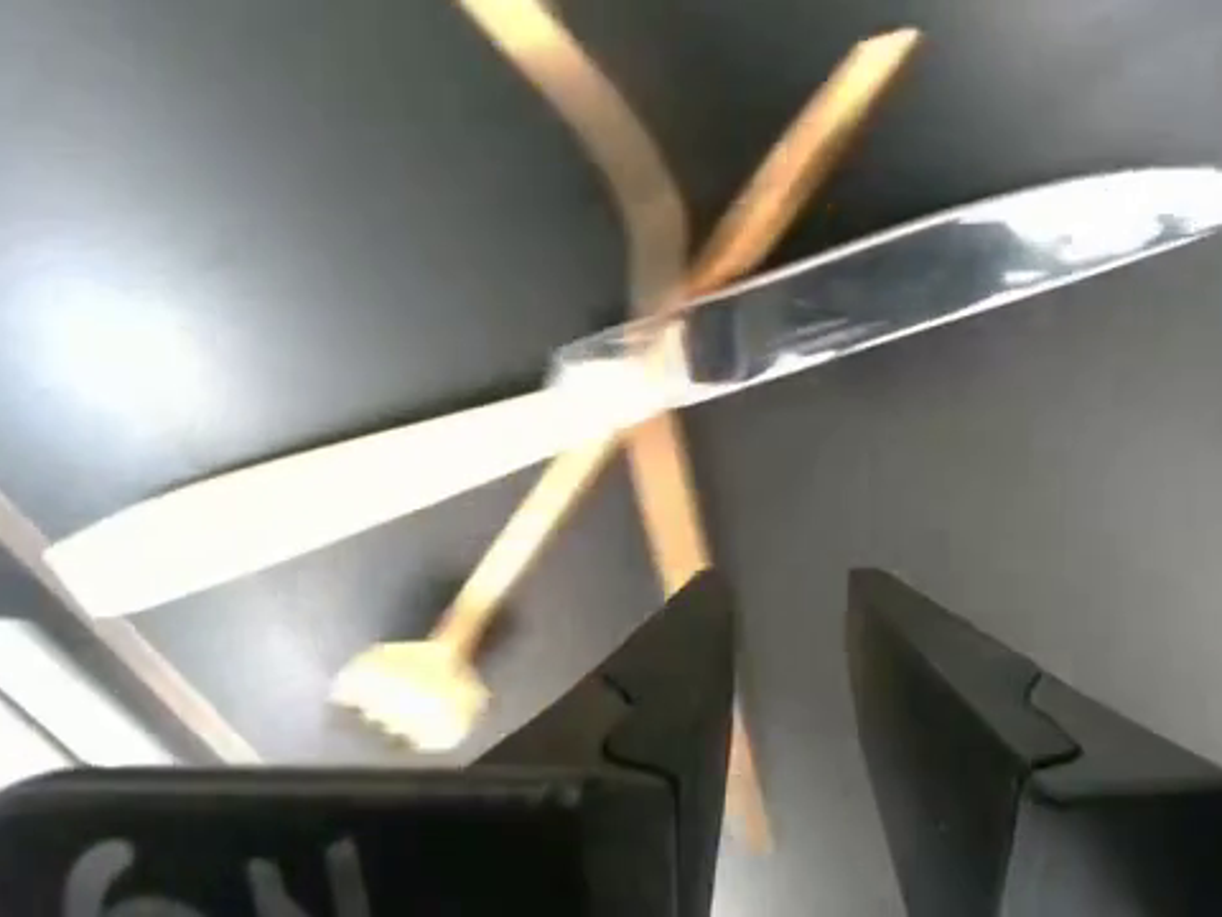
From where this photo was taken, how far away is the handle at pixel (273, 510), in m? 0.173 meters
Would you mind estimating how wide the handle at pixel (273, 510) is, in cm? 1.9 centimeters
